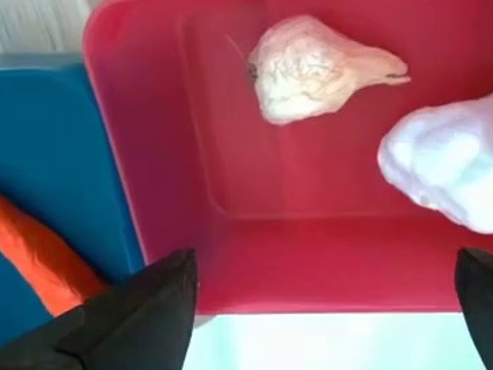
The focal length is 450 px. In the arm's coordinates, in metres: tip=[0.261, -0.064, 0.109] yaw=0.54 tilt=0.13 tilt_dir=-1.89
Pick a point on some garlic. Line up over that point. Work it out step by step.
Garlic: at (314, 65)
Going straight down, the gripper lands at: (332, 132)
Error right in the picture: about -0.008 m
Error up in the picture: about 0.037 m
Picture right, in the arm's axes = (cos(yaw), sin(yaw)) = (cos(0.54), sin(0.54)) = (0.858, 0.514)
Picture up, in the arm's axes = (-sin(yaw), cos(yaw)) = (-0.514, 0.858)
Move = error right * picture right + error up * picture up = -0.008 * (0.858, 0.514) + 0.037 * (-0.514, 0.858) = (-0.026, 0.028) m
Goal = tip + move = (0.261, -0.064) + (-0.026, 0.028) = (0.235, -0.036) m
Length of the move = sqrt((-0.026)^2 + 0.028^2) = 0.038 m
Lined up before the move (within 0.02 m)? 0.038 >= 0.02, so no
